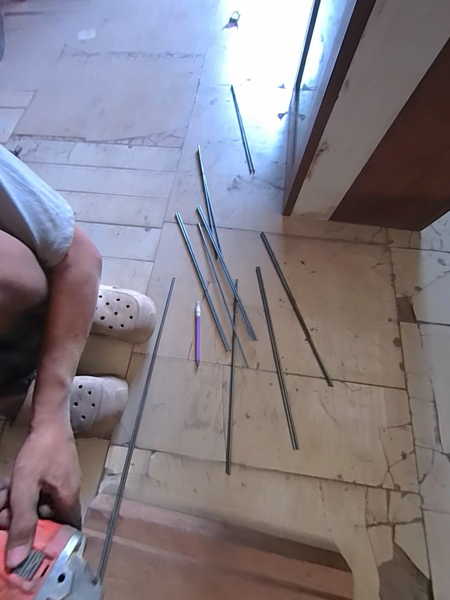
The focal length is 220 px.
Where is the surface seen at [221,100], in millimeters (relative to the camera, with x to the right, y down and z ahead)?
(-13, -696, 749)

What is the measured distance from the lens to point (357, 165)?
0.433m

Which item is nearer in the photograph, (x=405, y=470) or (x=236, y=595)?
(x=236, y=595)

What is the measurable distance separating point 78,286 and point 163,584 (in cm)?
47.8

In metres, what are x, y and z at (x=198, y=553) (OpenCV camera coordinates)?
(-0.044, 0.412, 0.373)

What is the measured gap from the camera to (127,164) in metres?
0.681

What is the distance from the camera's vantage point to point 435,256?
1.875ft

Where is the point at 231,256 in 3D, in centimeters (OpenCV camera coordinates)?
(1.6, -11.4, 56.9)

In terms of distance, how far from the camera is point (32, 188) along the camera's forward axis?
0.741 ft

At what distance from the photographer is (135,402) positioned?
18.93 inches

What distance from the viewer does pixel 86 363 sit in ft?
1.647

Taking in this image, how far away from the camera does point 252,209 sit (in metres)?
0.619

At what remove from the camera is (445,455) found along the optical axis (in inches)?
17.45

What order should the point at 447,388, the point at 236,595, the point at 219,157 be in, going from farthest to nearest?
the point at 219,157, the point at 447,388, the point at 236,595

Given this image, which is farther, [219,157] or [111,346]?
[219,157]

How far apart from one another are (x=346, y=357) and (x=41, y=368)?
0.551 meters

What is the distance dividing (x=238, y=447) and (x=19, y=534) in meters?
0.328

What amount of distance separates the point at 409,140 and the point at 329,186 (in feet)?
0.467

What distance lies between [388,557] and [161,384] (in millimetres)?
506

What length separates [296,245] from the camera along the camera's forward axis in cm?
58.4

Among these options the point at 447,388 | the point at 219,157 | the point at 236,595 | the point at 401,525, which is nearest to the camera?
the point at 236,595

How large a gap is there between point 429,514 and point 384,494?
8.0 centimetres

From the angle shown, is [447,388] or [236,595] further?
[447,388]
